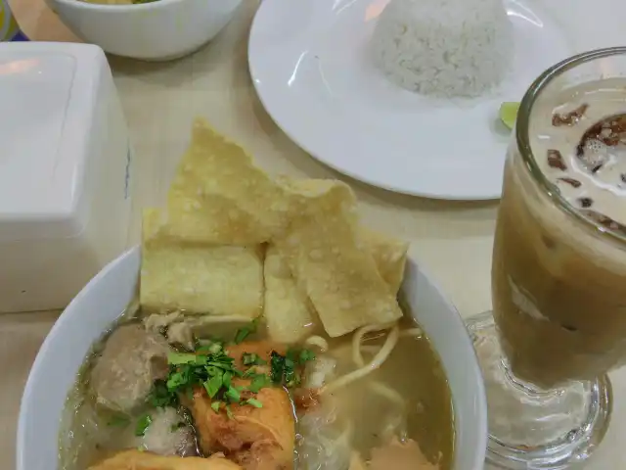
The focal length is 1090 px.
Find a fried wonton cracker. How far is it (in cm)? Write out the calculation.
Location: (334, 258)
Edge pixels: (302, 180), (363, 325)
Size in the image = sqrt((363 - 302)^2 + (325 - 180)^2) = 157 px
Real size: about 6.3 cm
Depth = focal length * real size / size in the image = 1090 * 6.3 / 157 = 43.7 cm
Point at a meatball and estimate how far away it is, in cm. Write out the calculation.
Location: (128, 367)
Edge pixels: (106, 405), (150, 333)
Size in the image = sqrt((150 - 106)^2 + (405 - 333)^2) = 84 px
Real size: about 3.4 cm
Depth = focal length * real size / size in the image = 1090 * 3.4 / 84 = 44.1 cm
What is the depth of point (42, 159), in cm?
45.1
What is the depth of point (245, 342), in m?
0.451
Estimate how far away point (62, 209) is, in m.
0.435
